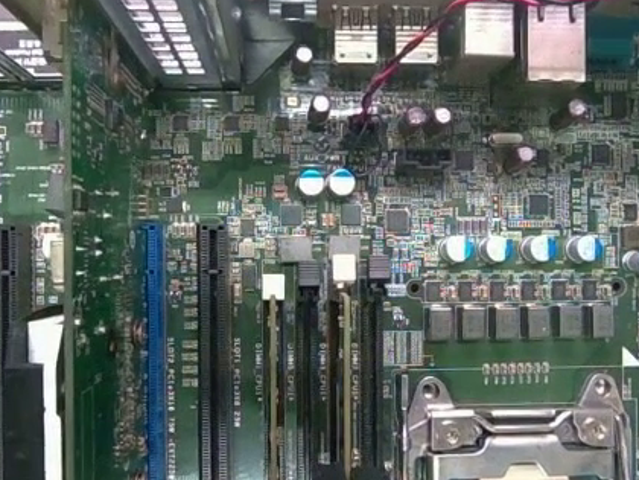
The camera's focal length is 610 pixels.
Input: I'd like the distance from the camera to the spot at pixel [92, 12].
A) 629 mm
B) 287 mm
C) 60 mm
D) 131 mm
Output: D)
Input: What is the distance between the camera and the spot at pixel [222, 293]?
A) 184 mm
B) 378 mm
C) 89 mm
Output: A)
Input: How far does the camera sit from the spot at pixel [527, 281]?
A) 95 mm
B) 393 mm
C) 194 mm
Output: C)
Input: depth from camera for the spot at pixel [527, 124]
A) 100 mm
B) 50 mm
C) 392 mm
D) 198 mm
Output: D)
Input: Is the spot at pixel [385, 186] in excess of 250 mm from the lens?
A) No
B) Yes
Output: A)
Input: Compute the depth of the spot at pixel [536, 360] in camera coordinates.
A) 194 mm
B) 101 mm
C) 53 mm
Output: A)
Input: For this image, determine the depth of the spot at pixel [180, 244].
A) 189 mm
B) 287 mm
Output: A)
